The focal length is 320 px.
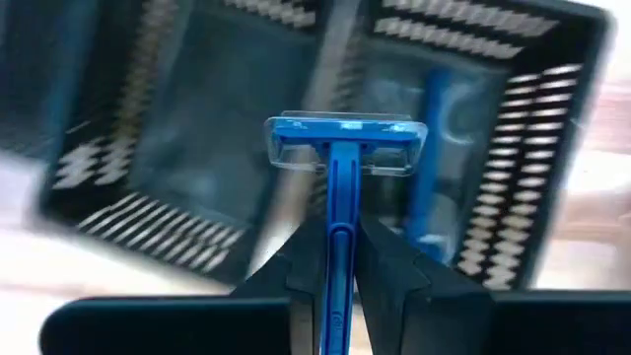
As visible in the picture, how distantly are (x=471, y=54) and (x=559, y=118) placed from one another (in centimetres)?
5.9

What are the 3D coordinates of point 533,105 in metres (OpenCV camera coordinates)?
(0.114, -0.037, 0.165)

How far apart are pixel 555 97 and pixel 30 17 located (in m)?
0.30

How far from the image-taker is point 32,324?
8.87 inches

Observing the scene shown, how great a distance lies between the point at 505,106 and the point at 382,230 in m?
0.14

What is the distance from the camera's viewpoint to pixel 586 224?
0.20 metres

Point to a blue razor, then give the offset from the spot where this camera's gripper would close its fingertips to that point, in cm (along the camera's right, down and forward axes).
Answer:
[339,148], offset (-0.2, -2.7, -0.3)

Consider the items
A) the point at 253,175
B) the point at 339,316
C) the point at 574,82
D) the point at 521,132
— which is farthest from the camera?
the point at 253,175

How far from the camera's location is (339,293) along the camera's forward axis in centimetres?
9.4

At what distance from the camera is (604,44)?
0.446ft

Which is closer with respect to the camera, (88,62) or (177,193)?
(88,62)

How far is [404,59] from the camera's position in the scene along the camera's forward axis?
0.19 m

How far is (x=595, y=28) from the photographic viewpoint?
5.43 inches

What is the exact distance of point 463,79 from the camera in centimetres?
18.7

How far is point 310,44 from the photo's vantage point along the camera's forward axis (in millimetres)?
192

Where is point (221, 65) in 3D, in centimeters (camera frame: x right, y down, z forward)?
(-5.7, -6.8, 19.7)

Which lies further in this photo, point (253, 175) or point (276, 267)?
point (253, 175)

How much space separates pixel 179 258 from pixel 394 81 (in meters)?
0.15
